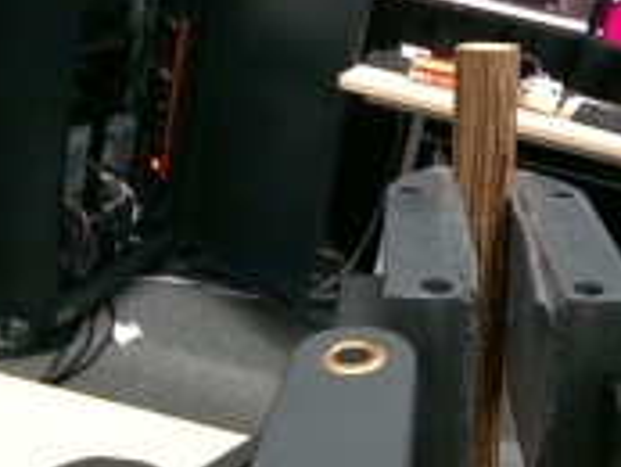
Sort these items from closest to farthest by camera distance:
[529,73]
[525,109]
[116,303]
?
[525,109], [529,73], [116,303]

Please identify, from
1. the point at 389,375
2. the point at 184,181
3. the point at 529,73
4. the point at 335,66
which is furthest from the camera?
the point at 184,181

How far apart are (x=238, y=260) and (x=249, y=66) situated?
49.3 cm

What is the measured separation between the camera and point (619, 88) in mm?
1877

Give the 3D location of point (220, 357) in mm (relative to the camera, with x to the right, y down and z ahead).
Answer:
(-202, 287, 1868)

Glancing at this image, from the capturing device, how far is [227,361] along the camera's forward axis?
73.23 inches

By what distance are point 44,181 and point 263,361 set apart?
0.631 m

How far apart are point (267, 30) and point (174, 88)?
36.1cm

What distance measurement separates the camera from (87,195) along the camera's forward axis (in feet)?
6.304

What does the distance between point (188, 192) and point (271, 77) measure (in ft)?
1.582

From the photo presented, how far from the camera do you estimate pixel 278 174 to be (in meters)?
1.865

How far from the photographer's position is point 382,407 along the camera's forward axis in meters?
0.064

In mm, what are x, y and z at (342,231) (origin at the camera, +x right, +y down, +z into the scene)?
(96, -5, 2192)

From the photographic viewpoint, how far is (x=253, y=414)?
5.528 feet

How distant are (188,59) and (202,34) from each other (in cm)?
7.6

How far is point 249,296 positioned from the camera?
2.169 metres

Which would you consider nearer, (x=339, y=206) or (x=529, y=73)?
(x=529, y=73)

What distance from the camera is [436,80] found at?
1550mm

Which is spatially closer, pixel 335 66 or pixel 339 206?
pixel 335 66

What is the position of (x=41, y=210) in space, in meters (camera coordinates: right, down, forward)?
(-0.540, -0.049, 1.671)

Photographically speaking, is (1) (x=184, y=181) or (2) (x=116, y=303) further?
(1) (x=184, y=181)

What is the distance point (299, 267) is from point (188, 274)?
0.504m

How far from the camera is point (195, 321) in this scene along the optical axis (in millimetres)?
1999
